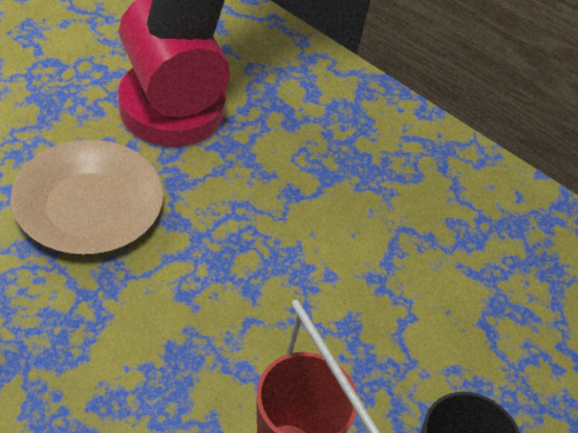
| measured depth of the plate near (86, 196) | 93 cm |
| the cup near (299, 414) depth | 62 cm |
| the spot at pixel (506, 64) z distance from camera | 192 cm |
| distance camera to the spot at pixel (192, 0) | 87 cm |
| the spot at pixel (192, 0) / the cup near (299, 414) distance | 47 cm |
| the spot at pixel (475, 405) depth value | 73 cm |
